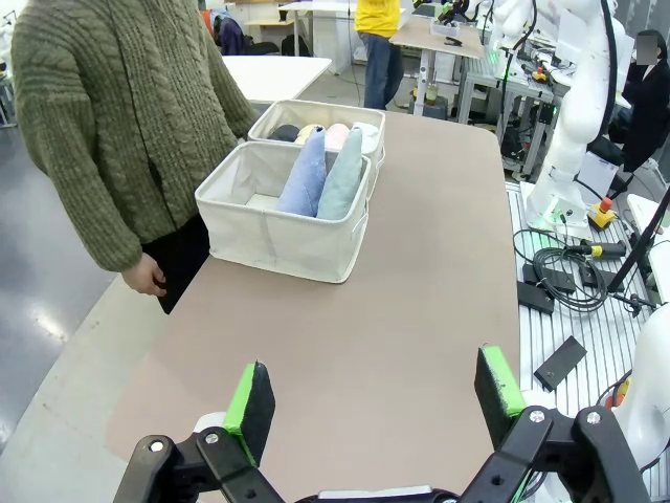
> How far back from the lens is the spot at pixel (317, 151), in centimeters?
Around 68.8 cm
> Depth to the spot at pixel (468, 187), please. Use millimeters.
Around 894 mm
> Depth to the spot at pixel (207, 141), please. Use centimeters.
Around 71.9 cm
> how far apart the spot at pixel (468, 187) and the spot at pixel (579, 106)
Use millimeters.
Around 374 mm
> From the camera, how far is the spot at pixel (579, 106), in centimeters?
Around 76.1 cm
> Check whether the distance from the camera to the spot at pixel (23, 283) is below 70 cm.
No
